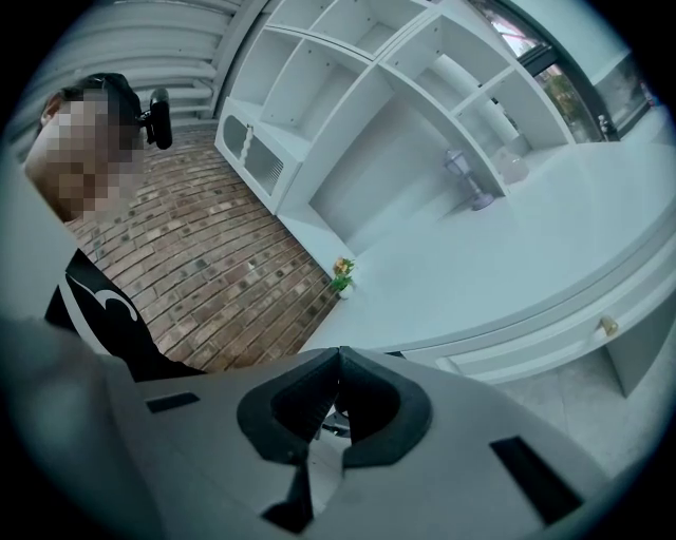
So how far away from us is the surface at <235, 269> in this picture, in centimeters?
61.5 centimeters or so.

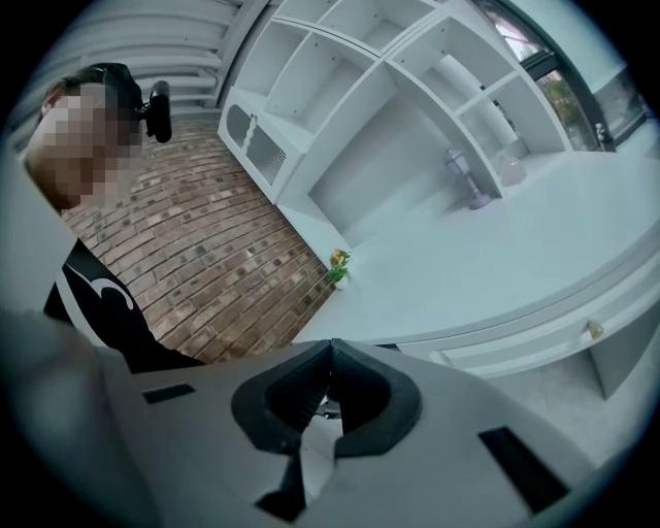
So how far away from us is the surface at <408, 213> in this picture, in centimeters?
63.9 centimeters or so.

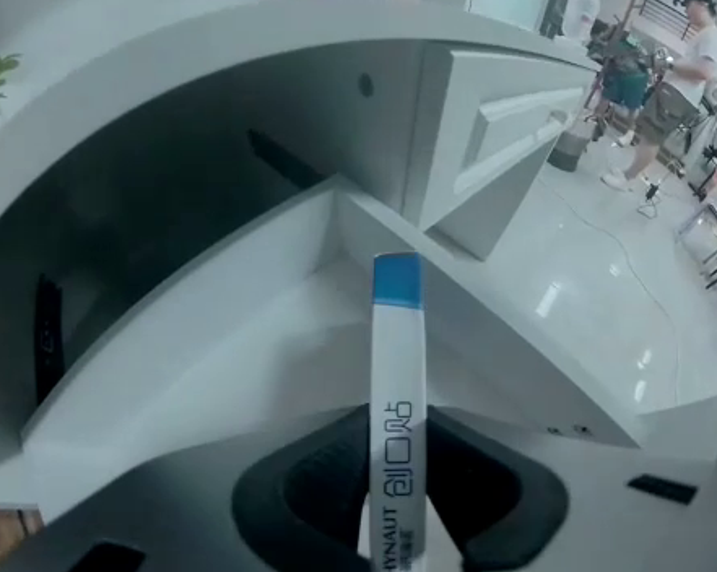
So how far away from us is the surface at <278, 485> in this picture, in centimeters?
5.1 centimeters or so.

